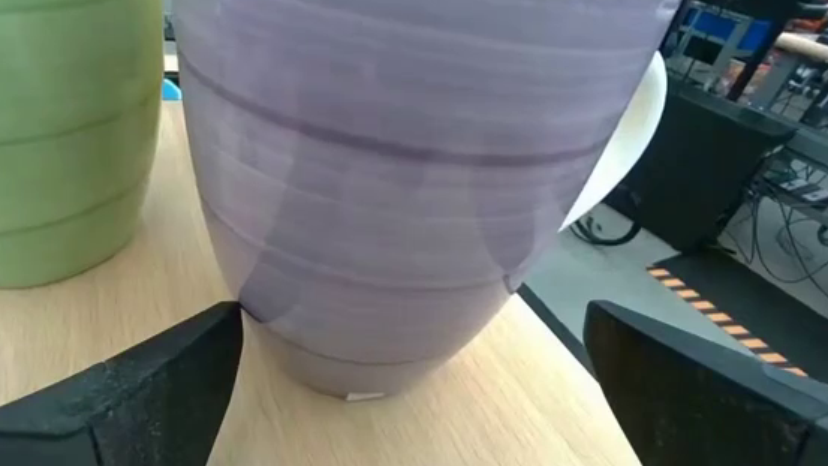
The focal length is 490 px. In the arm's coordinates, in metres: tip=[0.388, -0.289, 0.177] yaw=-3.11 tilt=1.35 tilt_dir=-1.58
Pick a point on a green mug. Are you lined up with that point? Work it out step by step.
Green mug: at (29, 51)
Spot straight below the gripper: (393, 409)
Offset right in the image ~ -0.090 m
Offset up in the image ~ 0.025 m
Image right, in the arm's axes = (cos(yaw), sin(yaw)) = (cos(-3.11), sin(-3.11)) = (-1.000, -0.032)
Image up, in the arm's axes = (-sin(yaw), cos(yaw)) = (0.032, -1.000)
Move = offset right * image right + offset up * image up = -0.090 * (-1.000, -0.032) + 0.025 * (0.032, -1.000) = (0.091, -0.022) m
Goal = tip + move = (0.388, -0.289) + (0.091, -0.022) = (0.479, -0.311) m
Distance to move = sqrt(0.091**2 + (-0.022)**2) = 0.094 m
Lined up (within 0.02 m)? 0.094 >= 0.02, so no
